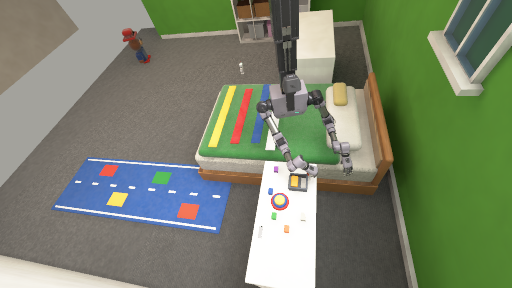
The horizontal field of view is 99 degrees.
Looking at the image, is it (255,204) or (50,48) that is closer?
(255,204)

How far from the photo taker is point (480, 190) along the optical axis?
4.097ft

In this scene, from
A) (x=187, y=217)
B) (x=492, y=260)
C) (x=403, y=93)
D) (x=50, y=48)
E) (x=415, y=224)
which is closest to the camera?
(x=492, y=260)

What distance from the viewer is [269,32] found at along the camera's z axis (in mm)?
4547

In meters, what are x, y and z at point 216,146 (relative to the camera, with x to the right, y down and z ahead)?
(-0.431, 0.027, 2.405)

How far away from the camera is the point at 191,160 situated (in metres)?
3.135

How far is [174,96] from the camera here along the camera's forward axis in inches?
160.03

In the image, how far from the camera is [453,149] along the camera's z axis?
58.83 inches

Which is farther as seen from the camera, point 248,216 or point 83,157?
point 83,157

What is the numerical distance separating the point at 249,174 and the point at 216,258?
95.3 cm

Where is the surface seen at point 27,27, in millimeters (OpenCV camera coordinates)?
(-5756, -2935, 5556)

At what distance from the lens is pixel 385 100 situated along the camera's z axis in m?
2.861

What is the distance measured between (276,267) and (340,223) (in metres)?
1.174

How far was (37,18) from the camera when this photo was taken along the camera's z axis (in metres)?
5.750

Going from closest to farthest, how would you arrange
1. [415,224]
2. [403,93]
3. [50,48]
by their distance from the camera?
[415,224]
[403,93]
[50,48]

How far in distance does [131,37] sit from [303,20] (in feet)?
11.329

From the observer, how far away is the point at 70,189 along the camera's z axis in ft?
10.322

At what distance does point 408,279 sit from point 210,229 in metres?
1.954

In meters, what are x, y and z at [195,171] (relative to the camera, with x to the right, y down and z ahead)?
(-0.821, 0.373, 2.992)

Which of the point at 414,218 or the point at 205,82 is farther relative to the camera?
the point at 205,82

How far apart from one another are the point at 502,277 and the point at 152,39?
22.216 ft

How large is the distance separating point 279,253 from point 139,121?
3370mm

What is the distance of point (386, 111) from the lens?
110.48 inches
